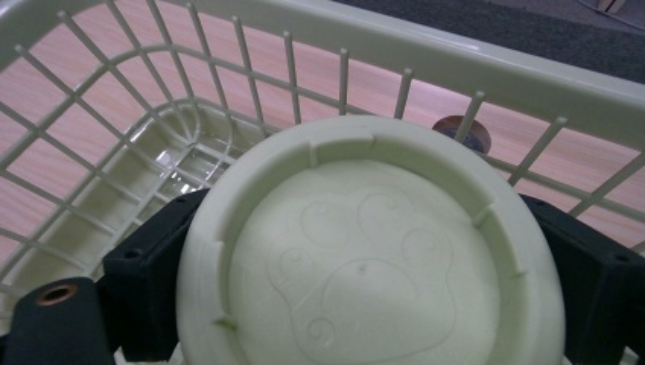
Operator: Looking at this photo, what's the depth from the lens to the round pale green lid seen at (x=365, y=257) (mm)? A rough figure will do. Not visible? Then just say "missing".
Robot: 75 mm, roughly.
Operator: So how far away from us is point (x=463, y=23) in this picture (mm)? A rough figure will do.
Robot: Depth: 1173 mm.
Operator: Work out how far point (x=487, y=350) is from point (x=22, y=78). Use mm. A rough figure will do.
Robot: I'd say 494 mm.
